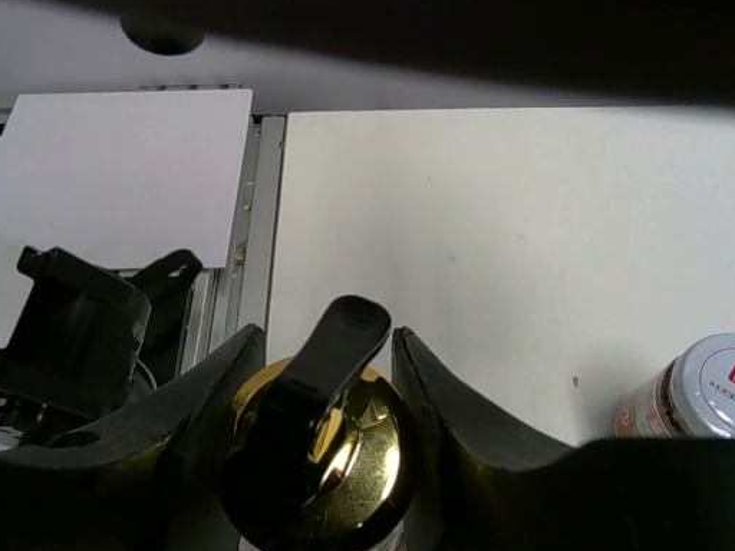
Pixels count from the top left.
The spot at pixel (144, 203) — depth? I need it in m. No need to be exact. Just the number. 0.45
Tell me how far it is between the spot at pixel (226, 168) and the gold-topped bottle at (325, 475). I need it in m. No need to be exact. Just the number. 0.41
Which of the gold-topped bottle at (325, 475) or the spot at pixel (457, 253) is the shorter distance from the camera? gold-topped bottle at (325, 475)
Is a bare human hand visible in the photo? No, none is visible.
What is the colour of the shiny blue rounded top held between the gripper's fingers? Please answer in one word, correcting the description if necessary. Gold.
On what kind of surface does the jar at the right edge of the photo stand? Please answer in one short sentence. The jar stands on a flat, white surface.
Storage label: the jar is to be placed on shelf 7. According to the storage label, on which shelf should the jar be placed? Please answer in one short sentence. The jar should be placed on shelf 7.
